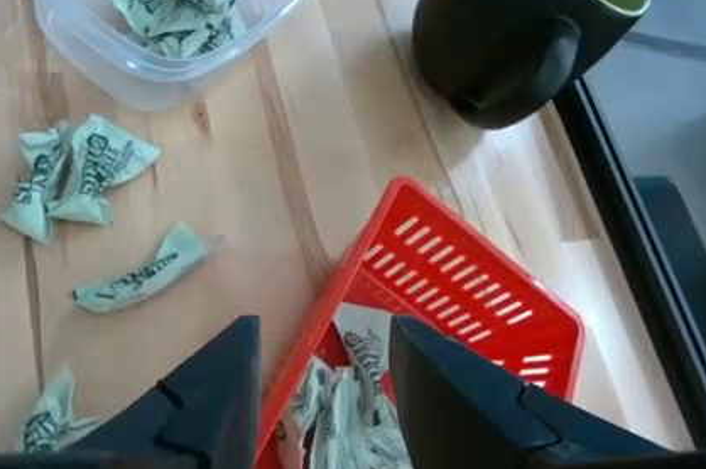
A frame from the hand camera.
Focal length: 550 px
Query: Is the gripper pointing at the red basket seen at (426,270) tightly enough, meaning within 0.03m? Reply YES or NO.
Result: NO
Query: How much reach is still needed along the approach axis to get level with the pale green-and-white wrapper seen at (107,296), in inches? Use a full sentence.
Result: The axial distance from the jaws to the pale green-and-white wrapper seen at (107,296) is 3.7in.
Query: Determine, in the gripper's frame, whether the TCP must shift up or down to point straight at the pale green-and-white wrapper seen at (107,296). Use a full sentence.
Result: For pointing at the pale green-and-white wrapper seen at (107,296), the required vertical shift in gripper coordinates is down.
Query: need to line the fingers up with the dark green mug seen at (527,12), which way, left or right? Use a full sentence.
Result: For alignment with the dark green mug seen at (527,12), the direction of travel is right.
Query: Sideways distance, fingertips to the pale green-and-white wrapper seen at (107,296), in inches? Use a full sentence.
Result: To be in line with the pale green-and-white wrapper seen at (107,296), the fingertips should slide 3.1in to the left.
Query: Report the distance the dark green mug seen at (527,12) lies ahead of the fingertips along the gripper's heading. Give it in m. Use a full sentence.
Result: The axial distance from the jaws to the dark green mug seen at (527,12) is 0.200m.
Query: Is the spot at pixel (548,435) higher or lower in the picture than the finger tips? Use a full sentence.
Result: In the picture, the spot at pixel (548,435) appears lower than the finger tips.
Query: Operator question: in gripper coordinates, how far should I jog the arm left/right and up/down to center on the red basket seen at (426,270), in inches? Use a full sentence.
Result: The in-plane displacement from the gripper axis to the red basket seen at (426,270) amounts to 2.2in to the right and 1.7in down.
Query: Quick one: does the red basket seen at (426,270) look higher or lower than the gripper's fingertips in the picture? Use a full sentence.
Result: The red basket seen at (426,270) is higher in the picture.
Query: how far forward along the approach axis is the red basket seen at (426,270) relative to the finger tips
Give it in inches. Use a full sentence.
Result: Counting only the direction the gripper points, the red basket seen at (426,270) is ahead of the jaw tips by 5.7in.
